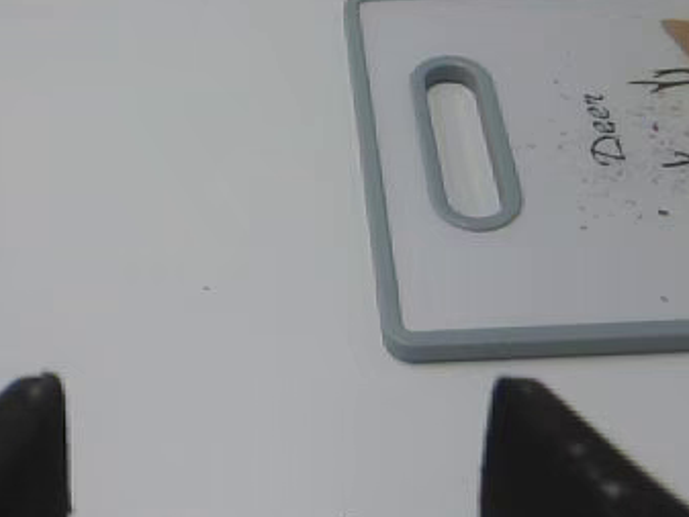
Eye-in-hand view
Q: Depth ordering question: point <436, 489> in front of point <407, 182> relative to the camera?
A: yep
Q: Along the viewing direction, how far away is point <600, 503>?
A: Point <600, 503> sits about 3.6 inches away.
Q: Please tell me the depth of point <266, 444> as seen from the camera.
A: I'd estimate 15.2 inches.
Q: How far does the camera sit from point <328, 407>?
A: Its depth is about 15.5 inches.
